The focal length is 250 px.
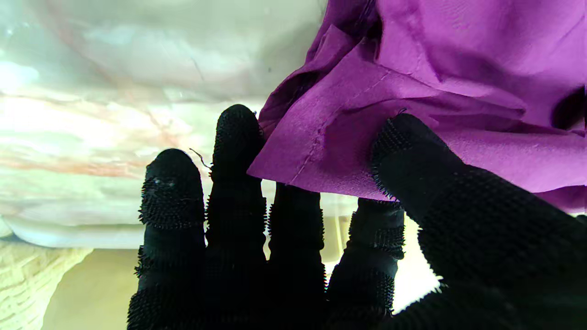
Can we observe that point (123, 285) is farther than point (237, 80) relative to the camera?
Yes

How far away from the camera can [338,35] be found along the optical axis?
0.082 m

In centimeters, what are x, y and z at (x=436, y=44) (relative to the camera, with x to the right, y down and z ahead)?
(5.1, -4.3, 8.7)

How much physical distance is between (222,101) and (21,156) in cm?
17.9

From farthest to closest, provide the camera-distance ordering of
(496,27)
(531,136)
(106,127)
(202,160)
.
(202,160), (106,127), (531,136), (496,27)

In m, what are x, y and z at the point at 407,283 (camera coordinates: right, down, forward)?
(0.214, 0.209, 0.453)

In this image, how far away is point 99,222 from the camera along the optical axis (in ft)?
1.438

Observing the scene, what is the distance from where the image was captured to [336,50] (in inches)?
3.33

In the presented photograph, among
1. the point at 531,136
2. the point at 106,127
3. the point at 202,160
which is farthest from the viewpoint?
the point at 202,160

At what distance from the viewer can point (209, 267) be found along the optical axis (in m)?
0.087

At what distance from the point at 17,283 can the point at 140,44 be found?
1.827 feet

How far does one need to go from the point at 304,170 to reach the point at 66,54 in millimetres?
108

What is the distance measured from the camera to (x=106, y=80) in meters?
0.116

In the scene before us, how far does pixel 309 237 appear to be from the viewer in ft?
0.344

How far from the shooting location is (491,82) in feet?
0.319

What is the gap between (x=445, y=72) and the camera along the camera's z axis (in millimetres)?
93

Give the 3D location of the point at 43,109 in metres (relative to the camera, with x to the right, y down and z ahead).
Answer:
(-0.134, -0.032, 0.135)

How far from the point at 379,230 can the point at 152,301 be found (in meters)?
0.089

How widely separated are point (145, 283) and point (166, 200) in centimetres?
3.0

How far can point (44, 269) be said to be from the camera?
1.399 feet

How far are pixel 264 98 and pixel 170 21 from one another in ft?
0.177

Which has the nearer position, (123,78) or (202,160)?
(123,78)
